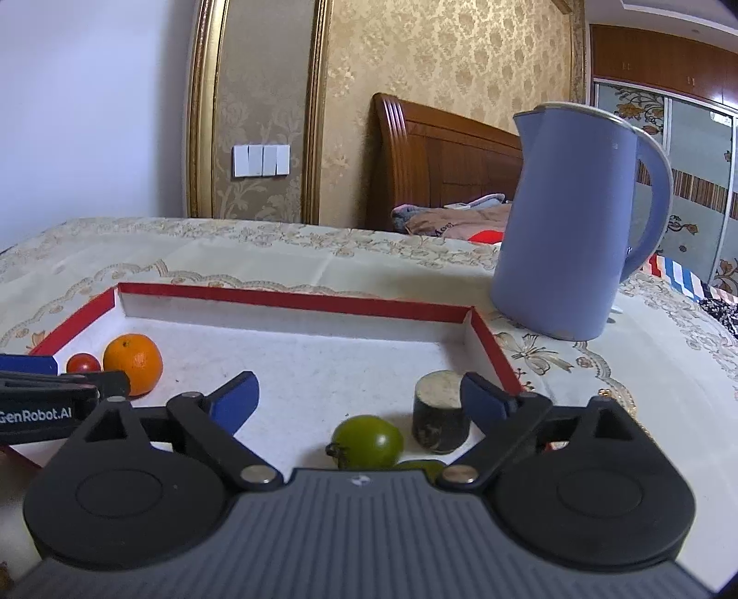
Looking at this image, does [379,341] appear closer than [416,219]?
Yes

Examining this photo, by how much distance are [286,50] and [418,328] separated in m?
0.947

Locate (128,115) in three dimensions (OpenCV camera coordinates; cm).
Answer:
(-63.2, -48.5, 68.7)

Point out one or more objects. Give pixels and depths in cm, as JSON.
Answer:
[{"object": "green tomato", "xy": [368, 441], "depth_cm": 14.4}, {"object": "blue jug", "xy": [572, 221], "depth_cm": 27.5}, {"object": "shallow tray", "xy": [295, 302], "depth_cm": 26.7}]

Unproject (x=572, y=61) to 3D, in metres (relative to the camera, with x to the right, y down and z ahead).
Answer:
(1.676, -1.831, 1.854)

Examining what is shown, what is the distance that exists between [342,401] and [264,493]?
0.161 m

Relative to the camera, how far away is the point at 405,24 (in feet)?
3.391

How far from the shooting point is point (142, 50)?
0.623 metres

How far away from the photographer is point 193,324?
0.269 metres

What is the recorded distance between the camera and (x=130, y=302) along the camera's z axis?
0.854ft

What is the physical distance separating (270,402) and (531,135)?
0.336 m

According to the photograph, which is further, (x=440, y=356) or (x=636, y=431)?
(x=440, y=356)

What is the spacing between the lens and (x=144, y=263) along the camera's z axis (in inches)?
15.47

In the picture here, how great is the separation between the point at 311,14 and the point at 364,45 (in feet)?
0.836

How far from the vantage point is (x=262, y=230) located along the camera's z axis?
0.549 meters

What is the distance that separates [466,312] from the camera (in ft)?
0.877

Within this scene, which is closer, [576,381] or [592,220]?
[576,381]

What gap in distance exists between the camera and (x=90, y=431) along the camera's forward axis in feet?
0.200
